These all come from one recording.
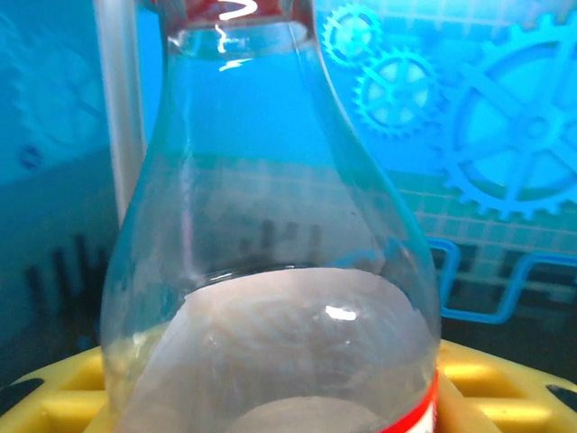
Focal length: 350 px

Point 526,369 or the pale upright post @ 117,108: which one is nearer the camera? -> Point 526,369.
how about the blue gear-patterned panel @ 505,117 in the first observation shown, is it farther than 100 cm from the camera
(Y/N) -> N.
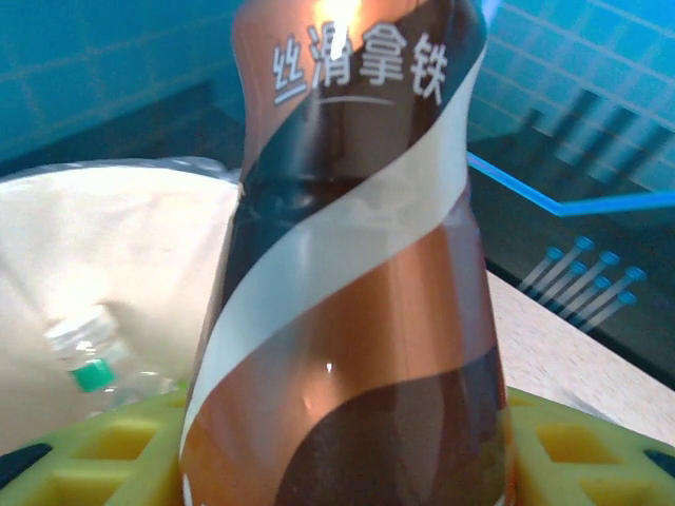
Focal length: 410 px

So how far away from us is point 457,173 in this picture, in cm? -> 7.2 cm.
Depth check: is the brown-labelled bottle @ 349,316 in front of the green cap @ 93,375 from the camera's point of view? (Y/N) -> Y.
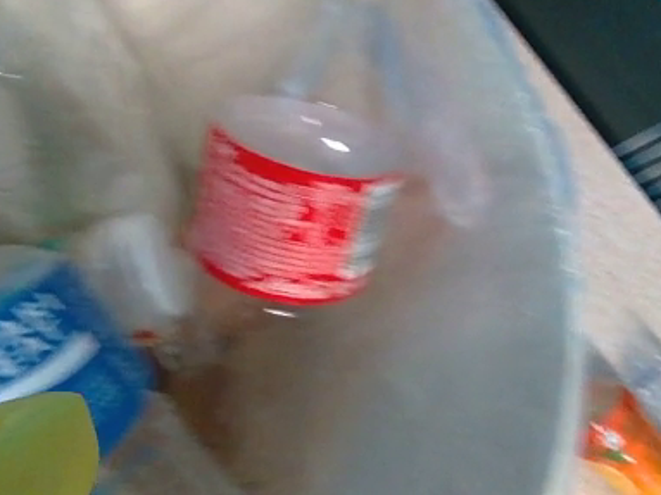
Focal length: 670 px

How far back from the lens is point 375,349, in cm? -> 26.3 cm.
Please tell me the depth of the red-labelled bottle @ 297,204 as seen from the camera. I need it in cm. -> 19.5 cm.
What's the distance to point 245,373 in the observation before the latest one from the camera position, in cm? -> 6.3 cm.
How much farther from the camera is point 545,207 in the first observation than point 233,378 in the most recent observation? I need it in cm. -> 22.3 cm.
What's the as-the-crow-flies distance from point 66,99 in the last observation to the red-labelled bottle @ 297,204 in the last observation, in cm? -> 12.4 cm.
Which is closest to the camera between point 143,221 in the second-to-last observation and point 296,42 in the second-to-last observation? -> Point 296,42 in the second-to-last observation.
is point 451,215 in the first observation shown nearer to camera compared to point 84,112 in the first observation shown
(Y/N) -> N.
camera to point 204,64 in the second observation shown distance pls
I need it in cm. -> 30.3 cm.
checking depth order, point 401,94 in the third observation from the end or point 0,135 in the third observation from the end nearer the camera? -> Point 0,135 in the third observation from the end.
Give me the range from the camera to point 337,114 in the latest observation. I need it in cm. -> 21.7 cm.
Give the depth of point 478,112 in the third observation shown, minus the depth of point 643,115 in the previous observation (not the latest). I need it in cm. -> -23.8 cm.
